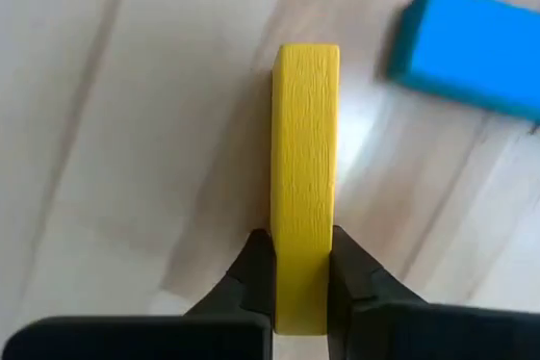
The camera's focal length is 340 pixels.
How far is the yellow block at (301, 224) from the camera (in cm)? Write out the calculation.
Physical size ≈ 7.2 cm
Opposite edges: (298, 334), (307, 43)
Size in pixels = sqrt((307 - 298)^2 + (334 - 43)^2) = 291 px
Depth = focal length * physical size / size in pixels = 340 * 7.2 / 291 = 8.4 cm
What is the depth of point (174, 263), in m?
0.12
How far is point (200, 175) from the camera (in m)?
0.11
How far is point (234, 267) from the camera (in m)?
0.08
